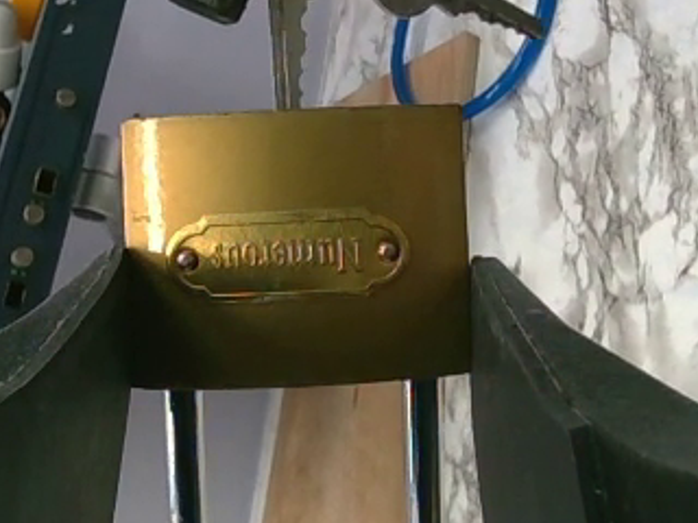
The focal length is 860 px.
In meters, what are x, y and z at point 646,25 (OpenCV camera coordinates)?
(0.190, -0.150, 0.530)

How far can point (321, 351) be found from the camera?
0.140 m

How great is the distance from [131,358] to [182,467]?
0.069ft

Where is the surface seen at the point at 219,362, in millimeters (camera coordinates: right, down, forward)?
(-21, 16, 140)

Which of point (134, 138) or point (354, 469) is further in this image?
point (354, 469)

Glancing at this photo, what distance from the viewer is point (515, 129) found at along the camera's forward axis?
0.619 meters

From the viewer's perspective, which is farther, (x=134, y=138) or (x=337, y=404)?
(x=337, y=404)

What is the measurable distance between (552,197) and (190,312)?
461mm

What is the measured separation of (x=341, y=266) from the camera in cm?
13.8

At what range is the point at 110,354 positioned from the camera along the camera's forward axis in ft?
0.393

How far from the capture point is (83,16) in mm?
484

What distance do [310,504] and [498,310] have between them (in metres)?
0.624

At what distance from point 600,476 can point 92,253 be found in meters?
0.752

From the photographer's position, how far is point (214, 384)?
0.461 ft

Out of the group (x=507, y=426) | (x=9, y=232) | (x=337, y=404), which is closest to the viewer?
(x=507, y=426)

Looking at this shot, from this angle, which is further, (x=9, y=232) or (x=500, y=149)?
(x=500, y=149)

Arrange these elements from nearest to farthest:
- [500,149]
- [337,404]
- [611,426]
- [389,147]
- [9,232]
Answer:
[611,426], [389,147], [9,232], [500,149], [337,404]

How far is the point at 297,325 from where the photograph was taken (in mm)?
139

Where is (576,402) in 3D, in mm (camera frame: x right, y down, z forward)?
(23, 14, 87)

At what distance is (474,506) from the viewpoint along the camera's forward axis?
56.6 centimetres

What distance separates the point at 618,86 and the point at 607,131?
0.031m

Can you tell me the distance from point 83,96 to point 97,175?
0.141m

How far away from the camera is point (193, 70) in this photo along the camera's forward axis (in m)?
0.865
